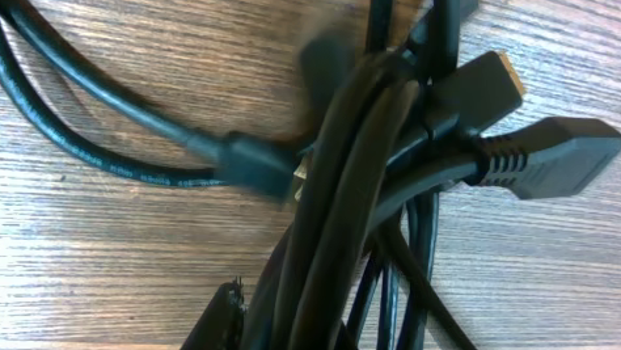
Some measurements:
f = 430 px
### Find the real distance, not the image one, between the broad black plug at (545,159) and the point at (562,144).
0.5 centimeters

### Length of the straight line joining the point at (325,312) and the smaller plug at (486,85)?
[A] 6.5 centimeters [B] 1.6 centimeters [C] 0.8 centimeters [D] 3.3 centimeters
[A]

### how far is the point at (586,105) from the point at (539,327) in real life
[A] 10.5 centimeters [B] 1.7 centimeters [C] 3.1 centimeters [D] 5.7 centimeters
[A]

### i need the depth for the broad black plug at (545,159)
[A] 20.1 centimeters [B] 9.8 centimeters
[B]

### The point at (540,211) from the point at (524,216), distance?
0.8 centimeters

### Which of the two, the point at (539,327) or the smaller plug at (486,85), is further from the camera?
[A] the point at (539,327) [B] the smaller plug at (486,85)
[A]

